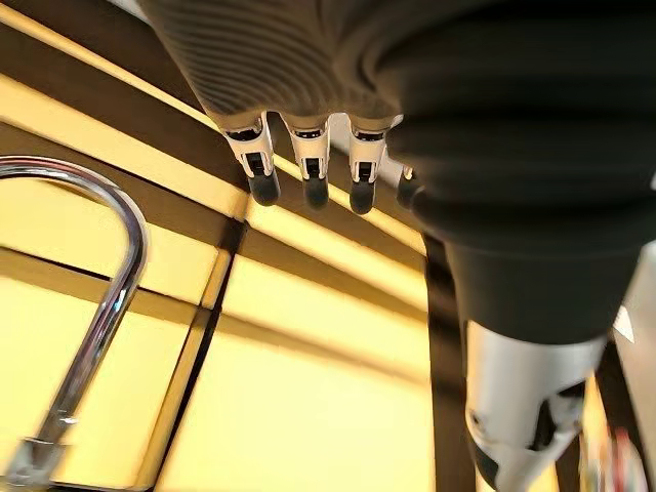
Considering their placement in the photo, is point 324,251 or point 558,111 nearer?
point 558,111

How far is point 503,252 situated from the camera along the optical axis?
68 mm

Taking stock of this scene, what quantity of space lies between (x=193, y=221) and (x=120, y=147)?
196 millimetres

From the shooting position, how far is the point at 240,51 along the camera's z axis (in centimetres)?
7.1

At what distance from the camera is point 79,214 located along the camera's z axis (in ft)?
1.859

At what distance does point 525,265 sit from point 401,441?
2.924 ft

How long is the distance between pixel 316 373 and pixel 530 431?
0.696m

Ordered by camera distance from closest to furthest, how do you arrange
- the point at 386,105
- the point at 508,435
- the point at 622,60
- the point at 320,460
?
1. the point at 622,60
2. the point at 386,105
3. the point at 508,435
4. the point at 320,460

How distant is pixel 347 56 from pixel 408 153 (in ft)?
0.074

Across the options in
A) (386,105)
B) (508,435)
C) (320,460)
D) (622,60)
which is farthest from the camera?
(320,460)

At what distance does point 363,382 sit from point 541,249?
2.659 feet

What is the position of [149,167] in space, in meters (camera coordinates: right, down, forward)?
(-0.382, -0.199, 0.662)

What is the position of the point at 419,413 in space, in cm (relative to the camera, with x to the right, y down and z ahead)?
(22.9, 40.5, 87.6)

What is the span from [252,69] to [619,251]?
0.086 m

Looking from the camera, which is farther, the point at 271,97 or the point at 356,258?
the point at 356,258

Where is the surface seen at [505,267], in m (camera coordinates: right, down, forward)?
(0.037, 0.001, 0.071)

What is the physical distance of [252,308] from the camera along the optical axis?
0.707m

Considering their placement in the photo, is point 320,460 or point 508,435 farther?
point 320,460

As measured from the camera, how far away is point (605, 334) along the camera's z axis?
79 mm

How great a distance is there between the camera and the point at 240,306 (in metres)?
0.693

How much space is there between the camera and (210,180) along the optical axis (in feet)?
2.355

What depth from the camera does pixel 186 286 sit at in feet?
2.101

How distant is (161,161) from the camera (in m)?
0.677
